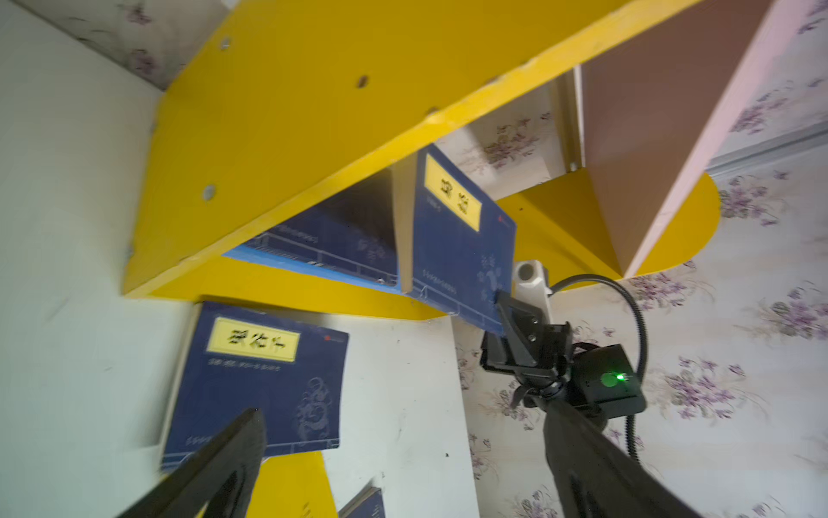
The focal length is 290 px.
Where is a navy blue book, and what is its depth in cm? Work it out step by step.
Position in the image: (265, 362)
Opposite edges: (173, 385), (339, 399)
Size in the image = sqrt((339 - 173)**2 + (399 - 385)**2) = 167 px
True size ~ 18.0 cm
Distance from the camera = focal length * true size / size in the image = 290 * 18.0 / 167 = 31.3 cm
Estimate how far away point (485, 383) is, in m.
0.823
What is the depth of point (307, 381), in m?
0.348
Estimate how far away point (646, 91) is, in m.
0.183
